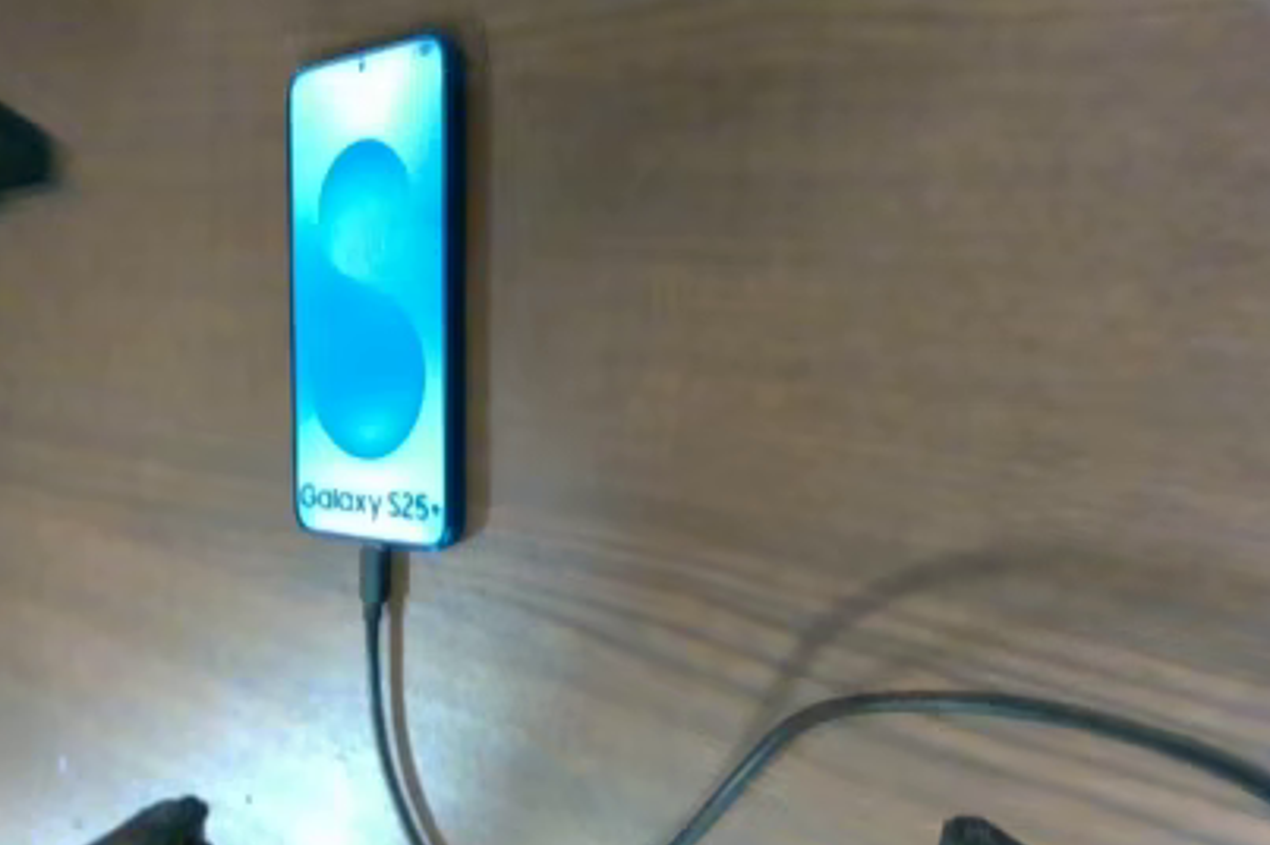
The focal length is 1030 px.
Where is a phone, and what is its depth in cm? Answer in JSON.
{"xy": [373, 124], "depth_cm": 33.0}
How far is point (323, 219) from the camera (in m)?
0.35
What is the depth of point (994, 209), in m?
0.23
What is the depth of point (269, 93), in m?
0.38
